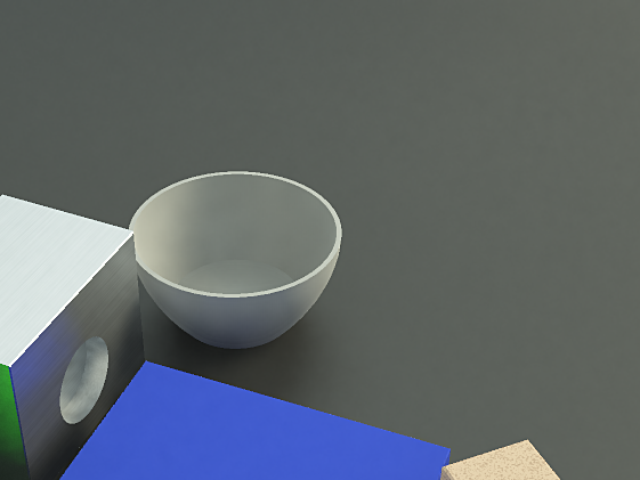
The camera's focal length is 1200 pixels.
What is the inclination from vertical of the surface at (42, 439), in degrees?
0
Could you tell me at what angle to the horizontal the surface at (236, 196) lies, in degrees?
76
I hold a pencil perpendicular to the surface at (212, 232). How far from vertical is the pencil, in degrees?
63
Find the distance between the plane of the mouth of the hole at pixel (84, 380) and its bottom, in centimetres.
1.1
